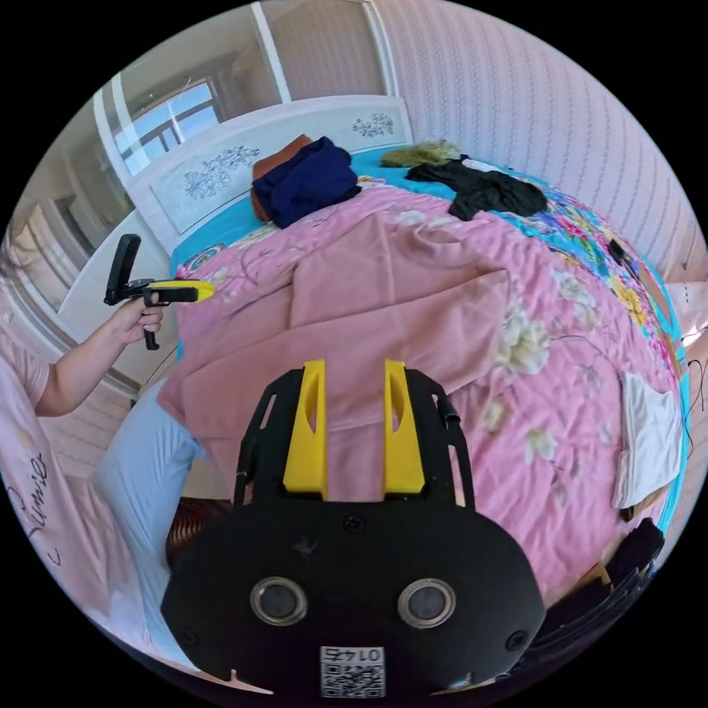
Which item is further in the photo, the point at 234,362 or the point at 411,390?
the point at 234,362

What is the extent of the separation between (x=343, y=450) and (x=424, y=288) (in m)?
0.263

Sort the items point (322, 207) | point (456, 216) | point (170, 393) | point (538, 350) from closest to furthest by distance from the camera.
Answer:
point (538, 350) → point (170, 393) → point (456, 216) → point (322, 207)

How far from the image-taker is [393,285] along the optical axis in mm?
322

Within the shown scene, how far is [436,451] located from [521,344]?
275mm

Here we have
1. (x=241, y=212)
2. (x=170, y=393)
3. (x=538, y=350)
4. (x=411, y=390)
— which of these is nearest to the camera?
(x=411, y=390)

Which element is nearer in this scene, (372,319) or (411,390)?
(411,390)

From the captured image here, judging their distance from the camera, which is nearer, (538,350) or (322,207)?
(538,350)

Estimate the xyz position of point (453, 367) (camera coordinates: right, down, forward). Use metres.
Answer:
(0.121, 0.007, 0.240)

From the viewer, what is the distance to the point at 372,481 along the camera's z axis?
189mm

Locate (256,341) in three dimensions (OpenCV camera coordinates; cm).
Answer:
(-15.4, -3.2, 30.0)

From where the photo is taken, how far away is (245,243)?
1.610 feet

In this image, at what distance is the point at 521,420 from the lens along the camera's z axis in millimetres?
187

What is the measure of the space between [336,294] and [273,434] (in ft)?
0.921

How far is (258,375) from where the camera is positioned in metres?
0.265

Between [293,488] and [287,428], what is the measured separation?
2.4cm

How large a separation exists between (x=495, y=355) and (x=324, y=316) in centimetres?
24.8

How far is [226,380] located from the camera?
0.893ft

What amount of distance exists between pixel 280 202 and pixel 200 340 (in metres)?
0.418

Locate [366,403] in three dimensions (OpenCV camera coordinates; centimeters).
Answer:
(1.2, 4.6, 22.9)

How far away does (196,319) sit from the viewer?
0.373 metres

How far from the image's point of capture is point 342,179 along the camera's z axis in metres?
0.463

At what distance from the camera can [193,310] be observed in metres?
0.392
